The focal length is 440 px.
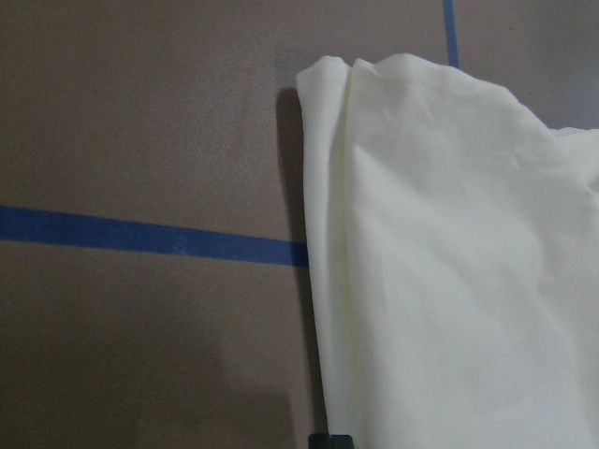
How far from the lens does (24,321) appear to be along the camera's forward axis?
0.123 meters

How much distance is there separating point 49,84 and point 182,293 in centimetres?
8.0

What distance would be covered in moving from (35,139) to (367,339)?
0.134m

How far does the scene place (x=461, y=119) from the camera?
212mm

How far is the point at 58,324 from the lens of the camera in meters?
0.127

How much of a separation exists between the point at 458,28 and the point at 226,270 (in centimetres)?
22.9

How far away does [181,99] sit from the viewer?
163 mm

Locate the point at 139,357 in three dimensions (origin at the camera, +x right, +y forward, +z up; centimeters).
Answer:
(-5.0, 13.7, -4.1)

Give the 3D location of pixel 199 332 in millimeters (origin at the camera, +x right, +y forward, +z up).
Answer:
(-34, 150, -36)

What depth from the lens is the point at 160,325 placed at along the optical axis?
143 mm

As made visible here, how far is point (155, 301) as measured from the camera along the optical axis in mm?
144

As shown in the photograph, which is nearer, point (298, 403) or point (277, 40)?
point (298, 403)

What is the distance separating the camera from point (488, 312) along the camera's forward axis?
0.213 meters

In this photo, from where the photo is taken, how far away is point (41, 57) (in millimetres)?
139

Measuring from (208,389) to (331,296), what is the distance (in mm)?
58

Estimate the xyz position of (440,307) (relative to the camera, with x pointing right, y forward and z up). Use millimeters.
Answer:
(63, 194, -36)

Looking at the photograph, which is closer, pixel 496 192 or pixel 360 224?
pixel 360 224

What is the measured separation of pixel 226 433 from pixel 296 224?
3.23 inches

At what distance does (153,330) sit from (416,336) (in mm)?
105

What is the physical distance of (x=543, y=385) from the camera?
0.755 ft

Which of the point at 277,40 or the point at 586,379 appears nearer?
the point at 277,40

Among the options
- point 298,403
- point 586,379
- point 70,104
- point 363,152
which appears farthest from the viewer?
point 586,379

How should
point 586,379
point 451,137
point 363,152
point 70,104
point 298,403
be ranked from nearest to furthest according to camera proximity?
point 70,104, point 298,403, point 363,152, point 451,137, point 586,379
